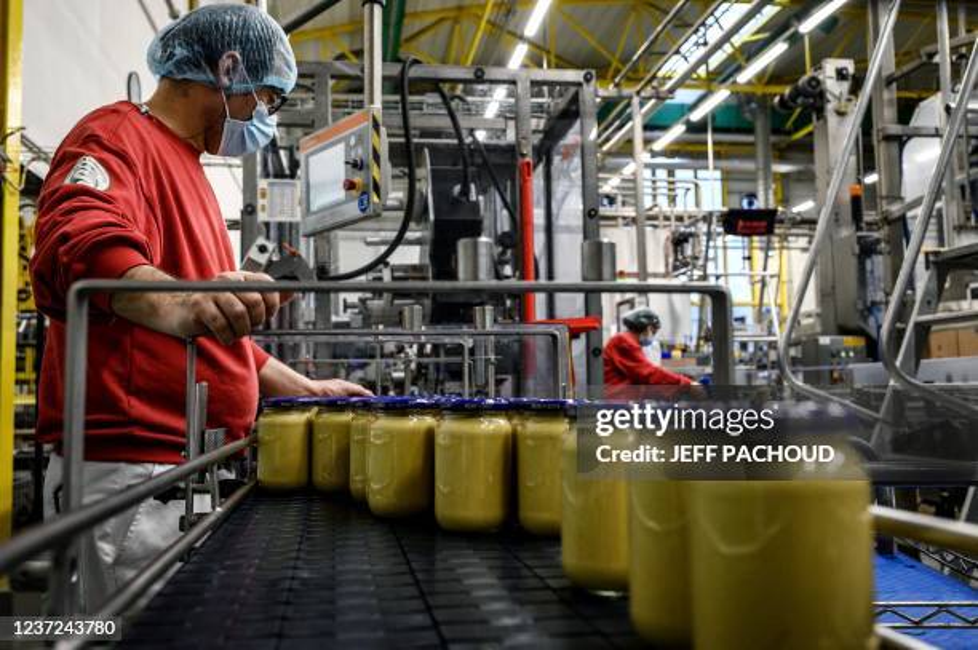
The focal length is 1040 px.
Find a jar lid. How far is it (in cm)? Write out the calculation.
Location: (475, 404)
Opposite edges: (443, 404), (508, 404)
Size in pixels = 508 − 443 = 65 px
True size ≈ 6.6 cm
Distance from the camera = focal length × true size ÷ size in pixels = 1040 × 6.6 ÷ 65 = 105.6 cm
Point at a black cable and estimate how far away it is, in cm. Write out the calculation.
Location: (409, 186)
Opposite edges: (371, 270), (417, 61)
Size in pixels = √((417 − 371)² + (270 − 61)²) = 214 px
True size ≈ 50.2 cm
Distance from the camera = focal length × true size ÷ size in pixels = 1040 × 50.2 ÷ 214 = 244.0 cm
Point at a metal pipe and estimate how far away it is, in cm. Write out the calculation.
Location: (640, 186)
Opposite edges: (636, 93), (646, 301)
Size in pixels = √((646 − 636)² + (301 − 93)²) = 208 px
True size ≈ 87.4 cm
Distance from the camera = focal length × true size ÷ size in pixels = 1040 × 87.4 ÷ 208 = 437.0 cm
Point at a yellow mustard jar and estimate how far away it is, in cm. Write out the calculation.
Location: (593, 510)
Opposite edges: (587, 406), (600, 590)
Size in pixels = √((600 − 587)² + (590 − 406)²) = 184 px
True size ≈ 14.9 cm
Distance from the camera = focal length × true size ÷ size in pixels = 1040 × 14.9 ÷ 184 = 84.2 cm
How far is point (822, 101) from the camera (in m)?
3.83
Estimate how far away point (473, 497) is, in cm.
101.9
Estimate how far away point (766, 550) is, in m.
0.69
